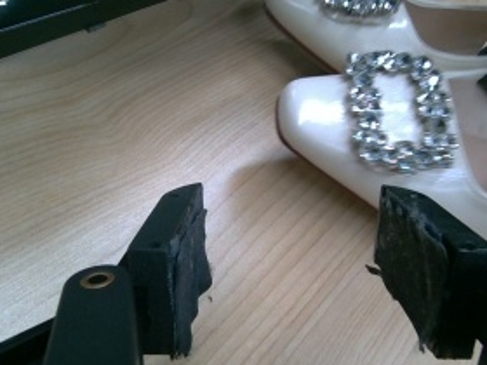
> How far is the shoe at (432, 30) from where the picture was taken, in mm?
About 203 millimetres from the camera.
> The rhinestone buckle at (406, 157) is how far from the camera, in mm?
Estimated at 144 millimetres.
> If you stretched a string from the rhinestone buckle at (406, 157) straight to the shoe at (432, 30), how long would it be, in mm?
Looks like 105 millimetres.
> Jaw opening for the rhinestone buckle at (406, 157), in mm?
About 38 millimetres.
